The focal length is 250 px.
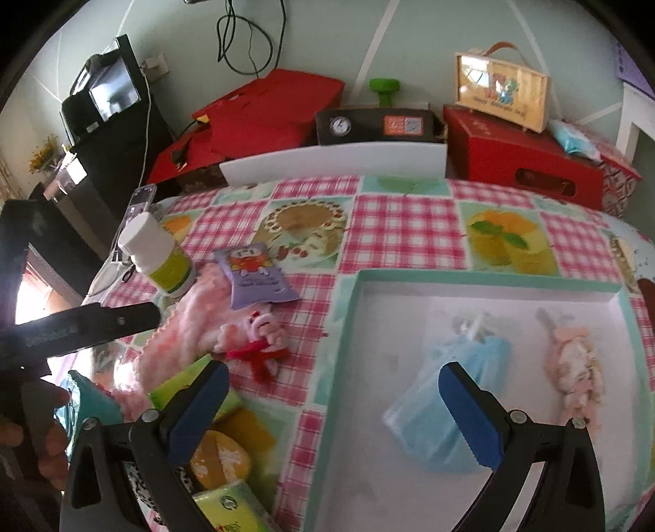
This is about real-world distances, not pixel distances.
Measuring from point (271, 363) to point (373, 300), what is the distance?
0.10m

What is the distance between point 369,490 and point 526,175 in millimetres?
481

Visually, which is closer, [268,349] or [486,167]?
[268,349]

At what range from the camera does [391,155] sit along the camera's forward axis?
331mm

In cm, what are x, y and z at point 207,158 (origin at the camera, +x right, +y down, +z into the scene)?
(-26.5, -27.5, 43.5)

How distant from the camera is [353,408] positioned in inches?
6.27

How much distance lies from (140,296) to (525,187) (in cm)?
63.2

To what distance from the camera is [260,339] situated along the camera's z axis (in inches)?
7.19

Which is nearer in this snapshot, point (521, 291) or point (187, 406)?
point (187, 406)

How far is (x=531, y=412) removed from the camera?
0.405ft

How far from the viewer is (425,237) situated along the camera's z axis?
0.24 meters

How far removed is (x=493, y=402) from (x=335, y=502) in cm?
12.5

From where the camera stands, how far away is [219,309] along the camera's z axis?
0.22 meters

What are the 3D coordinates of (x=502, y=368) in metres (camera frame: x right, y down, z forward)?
(0.107, 0.050, 0.125)

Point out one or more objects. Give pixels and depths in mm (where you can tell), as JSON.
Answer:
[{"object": "red ribbon", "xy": [261, 369], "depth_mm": 178}, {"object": "pale blue soft pouch", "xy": [426, 416], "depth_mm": 126}, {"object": "small pinkish plush toy", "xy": [573, 368]}, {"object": "tabletop", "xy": [401, 229], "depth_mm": 255}]

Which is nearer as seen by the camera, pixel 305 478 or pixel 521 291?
pixel 305 478

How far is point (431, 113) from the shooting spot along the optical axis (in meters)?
0.29

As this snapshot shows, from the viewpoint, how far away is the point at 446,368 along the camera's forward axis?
0.313 ft
